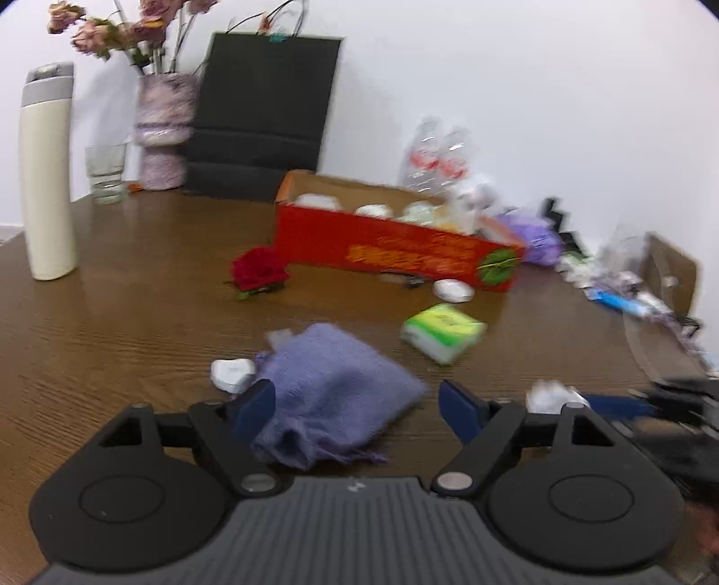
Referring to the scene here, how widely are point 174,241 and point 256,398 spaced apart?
337mm

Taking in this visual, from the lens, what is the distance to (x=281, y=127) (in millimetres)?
515

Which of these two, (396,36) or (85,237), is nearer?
(85,237)

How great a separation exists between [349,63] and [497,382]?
0.637 m

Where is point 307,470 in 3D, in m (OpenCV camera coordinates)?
(-0.026, 0.087, 0.158)

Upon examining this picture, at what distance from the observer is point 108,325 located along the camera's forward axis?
0.219 meters

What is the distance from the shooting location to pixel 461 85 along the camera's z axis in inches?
23.06

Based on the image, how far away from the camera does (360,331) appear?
0.950 ft

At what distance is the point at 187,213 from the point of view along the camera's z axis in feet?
1.515

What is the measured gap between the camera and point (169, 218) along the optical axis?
436mm

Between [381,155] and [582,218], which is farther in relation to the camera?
[582,218]

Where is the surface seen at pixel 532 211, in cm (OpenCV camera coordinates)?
(43.8, -22.6, 74.2)

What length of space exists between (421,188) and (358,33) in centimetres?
36.2

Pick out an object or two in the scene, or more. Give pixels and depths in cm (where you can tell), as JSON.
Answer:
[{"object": "glass", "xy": [105, 173]}, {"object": "black paper bag", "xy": [265, 117], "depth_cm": 50.4}, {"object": "purple cloth pouch", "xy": [332, 396], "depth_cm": 17.6}, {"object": "cream flask", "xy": [46, 180]}]

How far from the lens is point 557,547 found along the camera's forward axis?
0.036 m

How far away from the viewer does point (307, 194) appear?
19.47 inches

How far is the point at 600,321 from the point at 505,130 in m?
0.466
